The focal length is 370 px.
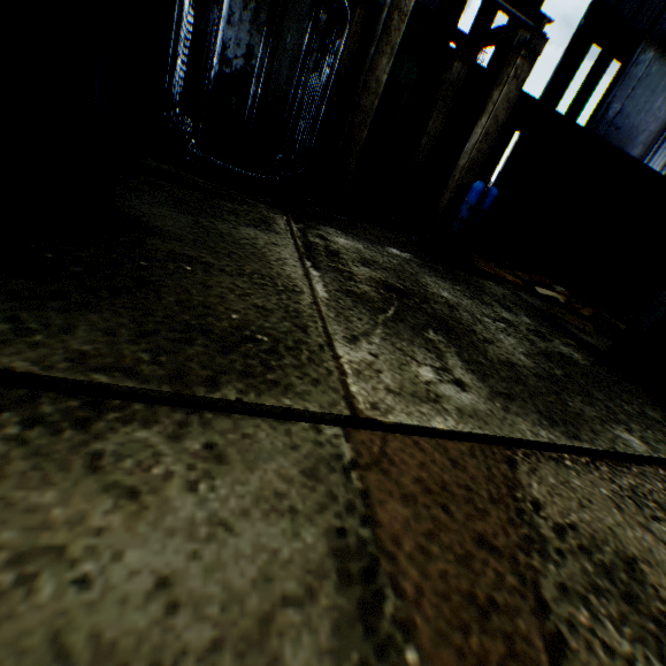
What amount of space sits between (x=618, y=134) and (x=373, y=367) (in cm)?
2564

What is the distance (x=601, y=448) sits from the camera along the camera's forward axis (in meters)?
2.55

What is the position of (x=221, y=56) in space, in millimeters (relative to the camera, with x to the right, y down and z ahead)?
(-1480, -3673, 5057)

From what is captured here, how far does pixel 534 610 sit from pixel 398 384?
49.5 inches

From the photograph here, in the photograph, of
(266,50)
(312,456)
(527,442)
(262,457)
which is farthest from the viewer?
(266,50)

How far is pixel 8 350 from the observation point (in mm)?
1465

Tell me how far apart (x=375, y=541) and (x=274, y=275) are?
89.0 inches

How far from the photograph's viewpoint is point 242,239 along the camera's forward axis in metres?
3.56

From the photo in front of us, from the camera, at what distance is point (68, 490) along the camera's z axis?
110 cm

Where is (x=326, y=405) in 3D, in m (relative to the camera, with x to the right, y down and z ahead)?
(-0.03, 0.37, 1.86)

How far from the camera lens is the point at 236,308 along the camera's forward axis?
2.38 metres

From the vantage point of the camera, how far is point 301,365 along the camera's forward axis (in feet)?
6.88

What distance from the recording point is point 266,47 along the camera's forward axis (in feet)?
15.2

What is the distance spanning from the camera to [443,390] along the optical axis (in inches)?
96.1

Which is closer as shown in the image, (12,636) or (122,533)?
(12,636)

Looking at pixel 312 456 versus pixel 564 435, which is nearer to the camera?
pixel 312 456

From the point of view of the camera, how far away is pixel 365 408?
196 cm

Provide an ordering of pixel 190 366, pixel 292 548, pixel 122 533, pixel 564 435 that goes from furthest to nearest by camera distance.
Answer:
pixel 564 435 → pixel 190 366 → pixel 292 548 → pixel 122 533

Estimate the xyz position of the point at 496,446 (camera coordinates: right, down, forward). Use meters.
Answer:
(0.95, 0.66, 2.09)

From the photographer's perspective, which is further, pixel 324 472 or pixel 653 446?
pixel 653 446

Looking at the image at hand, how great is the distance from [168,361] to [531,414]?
2420 millimetres

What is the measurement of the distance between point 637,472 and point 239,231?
151 inches

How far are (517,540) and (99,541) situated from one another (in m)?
1.56
